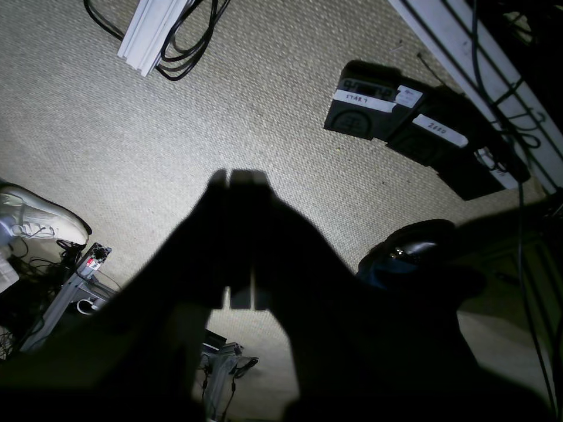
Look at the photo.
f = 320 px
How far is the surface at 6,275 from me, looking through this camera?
114.5 centimeters, roughly.
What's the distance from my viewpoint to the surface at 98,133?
Estimated at 83.8 centimeters.
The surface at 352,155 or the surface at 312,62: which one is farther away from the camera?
That's the surface at 352,155.
